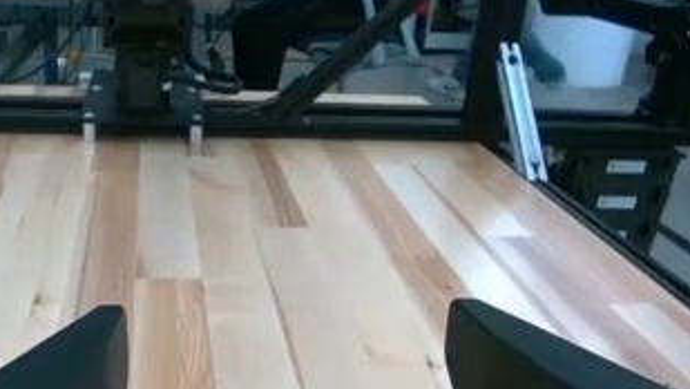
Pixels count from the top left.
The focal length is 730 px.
Q1. Please compute the straight-line distance between the surface at (577, 242) and the surface at (487, 200). Reply in plain English.
A1. Roughly 9.1 cm in a straight line.

Q2. Please compute the straight-line distance between the surface at (54, 175) and the surface at (686, 311). Reply in plain English.
A2. Roughly 48.7 cm in a straight line.

Q3. Please compute the straight-line distance between the surface at (443, 128) and the surface at (644, 14). Reply in plain English.
A3. Roughly 24.8 cm in a straight line.

Q4. What distance separates the surface at (264, 327) from the camera? Reply in plain English.
A4. Looks like 42.6 cm.

Q5. Next: the surface at (686, 311) or the surface at (644, 14), which is closer to the camera? Reply in plain English.
A5. The surface at (686, 311) is closest.

Q6. How far away does the surface at (443, 128) sit from the point where this was shot? Reply in plain English.
A6. It's roughly 81.3 cm from the lens.

Q7. Does the surface at (577, 242) sit beyond the 100 cm mark from the camera? Write 1 for yes and 0 for no.
A7. 0

Q8. Estimate the camera's range to the surface at (487, 200). Reply in plain English.
A8. Around 66.5 cm.

